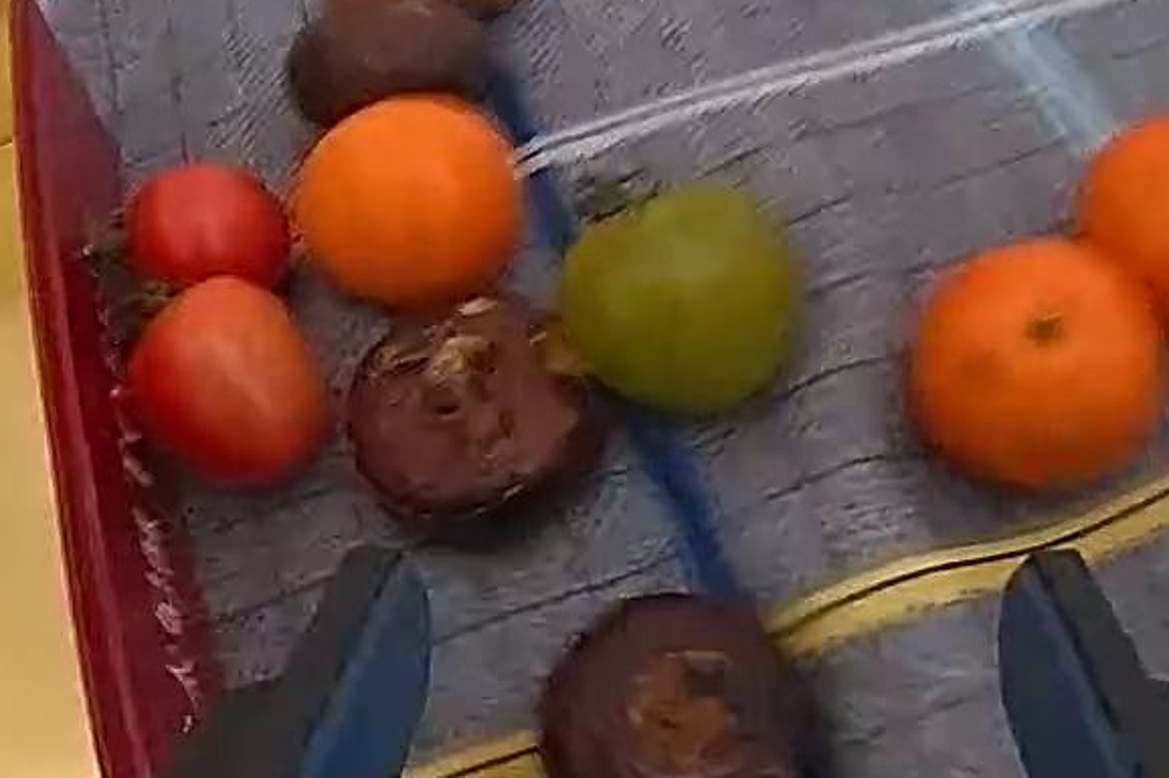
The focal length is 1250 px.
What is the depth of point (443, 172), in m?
0.21
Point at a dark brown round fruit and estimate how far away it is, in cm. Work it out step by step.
Location: (674, 716)
Edges: (540, 701), (804, 754)
Apparent size = sqrt((804 - 540)**2 + (754 - 701)**2) = 269 px
Physical size ~ 3.6 cm
Distance = focal length * physical size / apparent size = 1250 * 3.6 / 269 = 16.7 cm
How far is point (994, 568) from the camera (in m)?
0.19
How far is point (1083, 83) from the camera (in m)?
0.25
